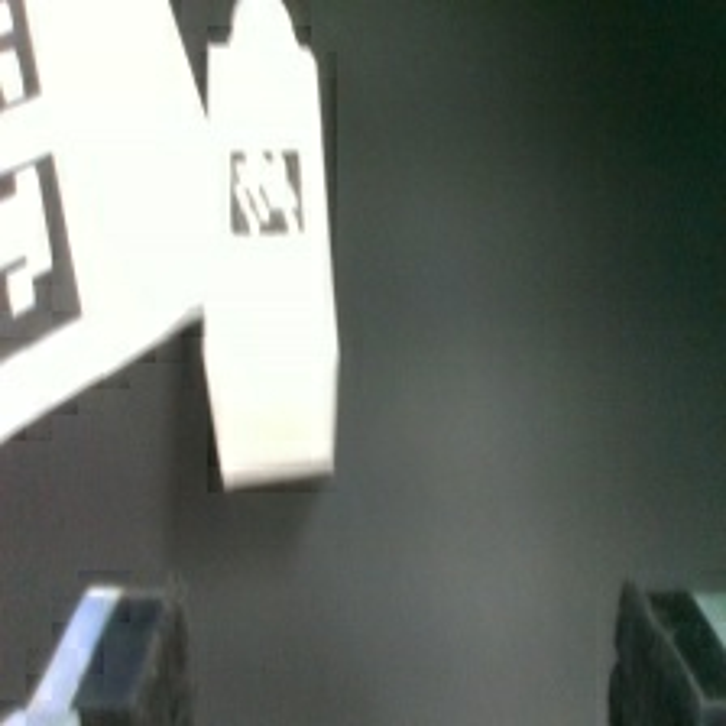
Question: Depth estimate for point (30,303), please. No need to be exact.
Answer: 15cm

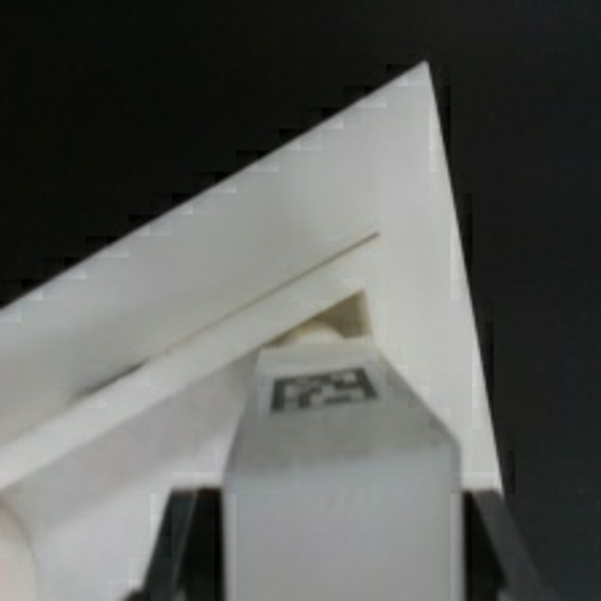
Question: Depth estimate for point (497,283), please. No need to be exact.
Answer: 14cm

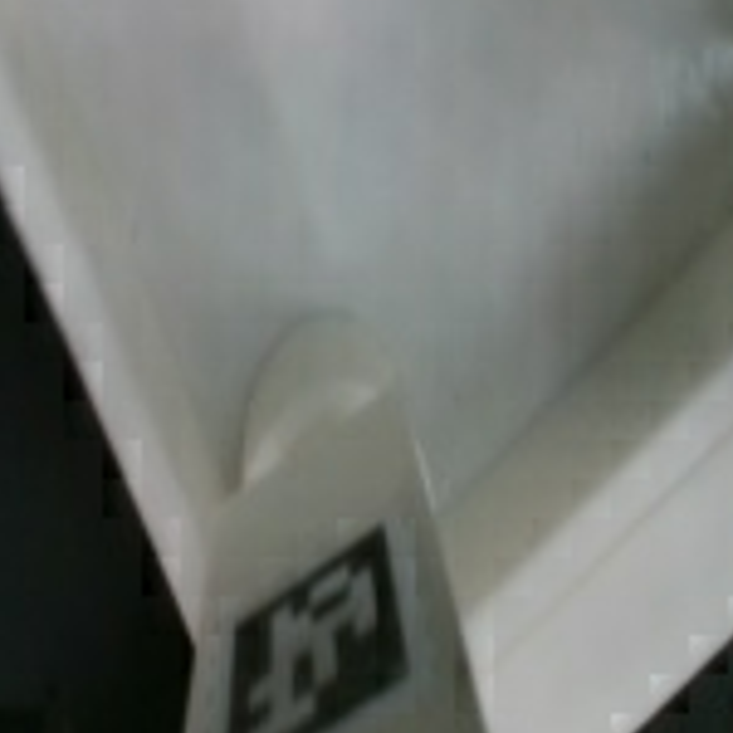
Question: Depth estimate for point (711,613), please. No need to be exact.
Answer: 14cm

